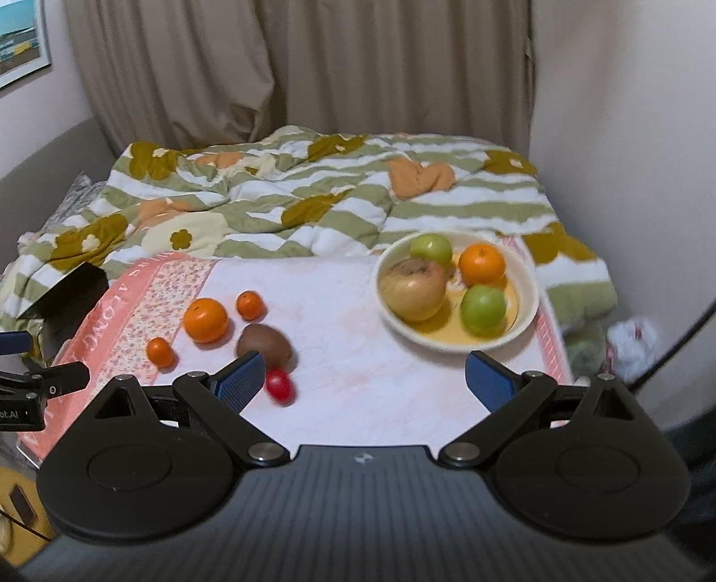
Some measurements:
Operator: Find the distance between point (x=559, y=108) and the camera. No need to be exact.
Robot: 922 millimeters
Operator: Point (x=270, y=214) — depth? No need to be exact.
Robot: 895 millimeters
Operator: Guess how far point (x=527, y=109) is from the lens. No need to be exact.
Robot: 1156 millimeters
Operator: What margin of depth does point (x=180, y=186) have over point (x=619, y=123)? No need to be exact.
Robot: 399 millimeters
